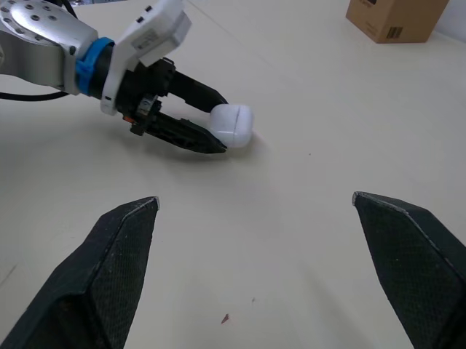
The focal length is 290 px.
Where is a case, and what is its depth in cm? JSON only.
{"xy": [233, 124], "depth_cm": 27.2}
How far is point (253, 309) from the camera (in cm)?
18.0
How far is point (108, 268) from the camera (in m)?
0.06
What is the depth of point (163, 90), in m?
0.25
